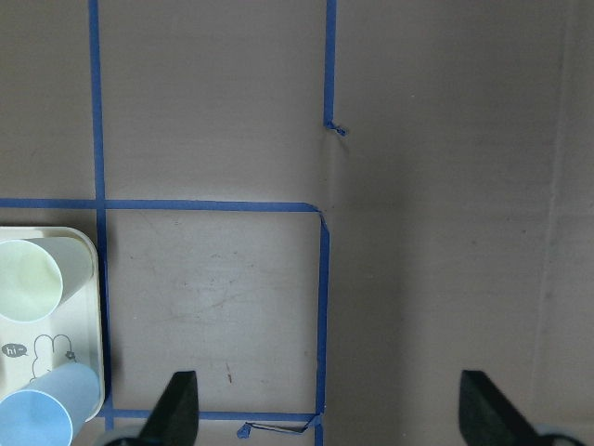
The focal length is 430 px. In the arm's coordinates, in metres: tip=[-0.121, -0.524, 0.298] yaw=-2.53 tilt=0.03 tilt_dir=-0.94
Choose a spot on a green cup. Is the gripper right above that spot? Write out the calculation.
Green cup: pixel (29, 280)
Going straight down, the gripper lands at: (313, 255)
Error right in the picture ≈ -0.296 m
Error up in the picture ≈ -0.017 m
Picture right, in the arm's axes = (cos(yaw), sin(yaw)) = (cos(-2.53), sin(-2.53)) = (-0.819, -0.574)
Picture up, in the arm's axes = (-sin(yaw), cos(yaw)) = (0.574, -0.819)
Move = error right · picture right + error up · picture up = -0.296 · (-0.819, -0.574) + (-0.017) · (0.574, -0.819) = (0.233, 0.184) m
New position = tip + move = (-0.121, -0.524) + (0.233, 0.184) = (0.112, -0.340) m
Distance to move = √(0.233² + 0.184²) = 0.297 m
Lined up (within 0.02 m)? 0.297 ≥ 0.02, so no
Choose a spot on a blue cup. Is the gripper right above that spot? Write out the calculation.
Blue cup: pixel (43, 419)
Going straight down, the gripper lands at: (313, 255)
Error right in the picture ≈ -0.288 m
Error up in the picture ≈ -0.163 m
Picture right, in the arm's axes = (cos(yaw), sin(yaw)) = (cos(-2.53), sin(-2.53)) = (-0.819, -0.574)
Picture up, in the arm's axes = (-sin(yaw), cos(yaw)) = (0.574, -0.819)
Move = error right · picture right + error up · picture up = -0.288 · (-0.819, -0.574) + (-0.163) · (0.574, -0.819) = (0.142, 0.299) m
New position = tip + move = (-0.121, -0.524) + (0.142, 0.299) = (0.021, -0.225) m
Distance to move = √(0.142² + 0.299²) = 0.331 m
Lined up (within 0.02 m)? 0.331 ≥ 0.02, so no
